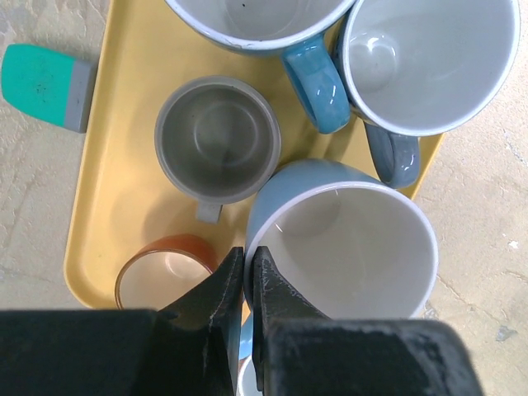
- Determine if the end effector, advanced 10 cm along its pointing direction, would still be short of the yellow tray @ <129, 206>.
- Nope
